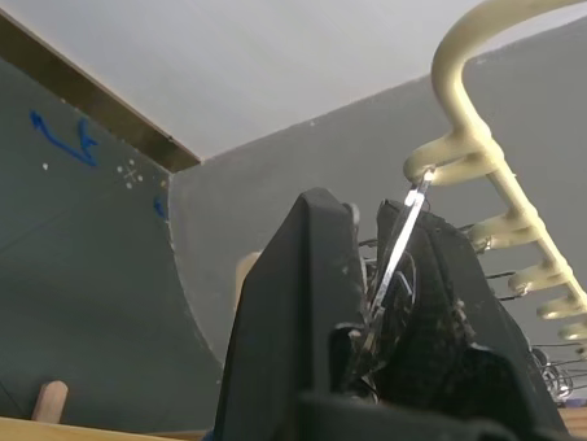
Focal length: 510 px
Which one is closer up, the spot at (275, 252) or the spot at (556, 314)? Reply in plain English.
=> Comparing the spot at (275, 252) and the spot at (556, 314), the smaller distance from the camera belongs to the spot at (275, 252).
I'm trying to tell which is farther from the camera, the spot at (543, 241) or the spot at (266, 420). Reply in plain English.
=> Given the spot at (543, 241) and the spot at (266, 420), the farther one from the lens is the spot at (543, 241).
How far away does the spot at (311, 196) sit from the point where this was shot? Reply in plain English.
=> The camera sees the spot at (311, 196) at a depth of 8.2 centimeters.
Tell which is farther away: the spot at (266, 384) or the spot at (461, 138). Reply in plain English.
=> Of the pair the spot at (266, 384) and the spot at (461, 138), the one farther out is the spot at (461, 138).
